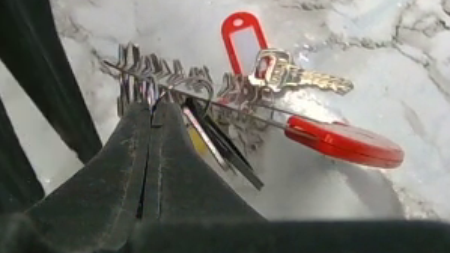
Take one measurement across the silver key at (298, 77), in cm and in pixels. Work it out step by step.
Physical span ≈ 5.0 cm
Edges: (255, 65), (346, 92)
Apparent span = sqrt((346 - 255)^2 + (92 - 65)^2) = 95 px
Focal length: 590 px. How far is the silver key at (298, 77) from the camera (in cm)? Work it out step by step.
Depth = focal length * physical span / apparent span = 590 * 5.0 / 95 = 31.1 cm
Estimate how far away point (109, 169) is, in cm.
10.0
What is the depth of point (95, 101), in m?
0.35
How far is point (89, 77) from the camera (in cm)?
36.0
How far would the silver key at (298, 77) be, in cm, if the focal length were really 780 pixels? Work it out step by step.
Depth = focal length * physical span / apparent span = 780 * 5.0 / 95 = 41.1 cm
